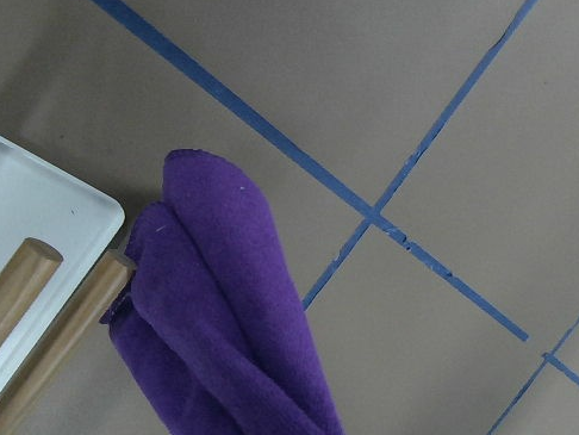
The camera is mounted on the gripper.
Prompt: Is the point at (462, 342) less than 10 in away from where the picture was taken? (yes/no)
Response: No

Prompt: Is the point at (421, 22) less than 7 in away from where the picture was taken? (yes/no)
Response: No

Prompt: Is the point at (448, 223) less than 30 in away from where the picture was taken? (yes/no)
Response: Yes

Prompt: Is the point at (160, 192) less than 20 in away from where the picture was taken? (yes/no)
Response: Yes

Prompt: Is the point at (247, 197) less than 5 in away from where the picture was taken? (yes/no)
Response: No

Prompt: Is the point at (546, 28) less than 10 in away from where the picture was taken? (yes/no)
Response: No

